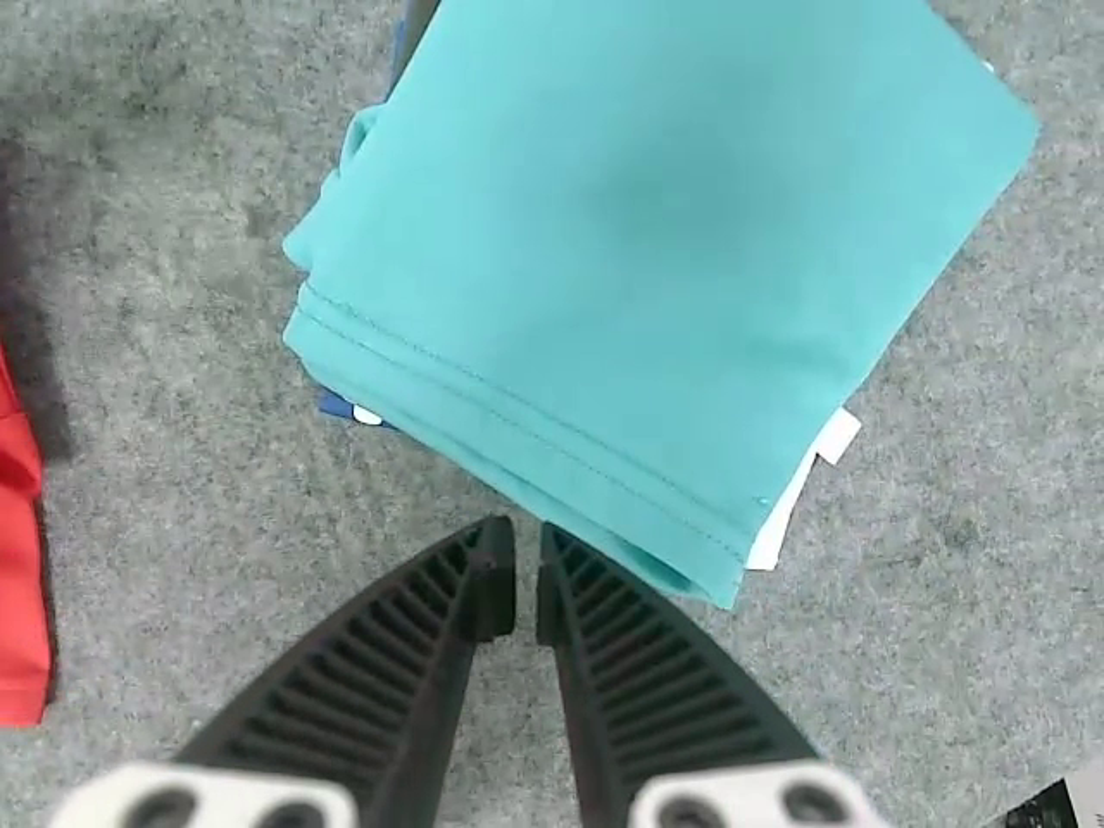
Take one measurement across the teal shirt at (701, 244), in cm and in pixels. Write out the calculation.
Real size ≈ 14.0 cm
Opposite edges: (415, 54), (876, 360)
Size in the image = √((876 − 415)² + (360 − 54)²) = 553 px
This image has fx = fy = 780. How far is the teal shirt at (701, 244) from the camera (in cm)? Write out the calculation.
Distance from the camera = focal length × real size ÷ size in the image = 780 × 14.0 ÷ 553 = 19.7 cm
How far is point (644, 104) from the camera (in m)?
0.191
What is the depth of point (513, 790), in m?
0.284
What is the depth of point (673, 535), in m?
0.193
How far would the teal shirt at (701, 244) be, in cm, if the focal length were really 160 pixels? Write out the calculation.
Distance from the camera = focal length × real size ÷ size in the image = 160 × 14.0 ÷ 553 = 4.1 cm
